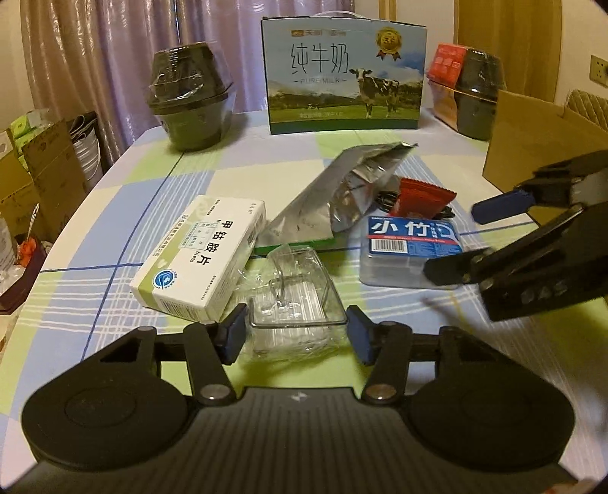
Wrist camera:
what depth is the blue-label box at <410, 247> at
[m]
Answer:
0.20 metres
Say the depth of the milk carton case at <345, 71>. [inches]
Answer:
15 inches
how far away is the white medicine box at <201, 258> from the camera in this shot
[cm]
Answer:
20 centimetres
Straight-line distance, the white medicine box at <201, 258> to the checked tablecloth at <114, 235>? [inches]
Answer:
6 inches
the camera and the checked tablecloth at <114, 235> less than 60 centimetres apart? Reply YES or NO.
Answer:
YES
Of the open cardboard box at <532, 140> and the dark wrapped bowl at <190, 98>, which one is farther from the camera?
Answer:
The dark wrapped bowl
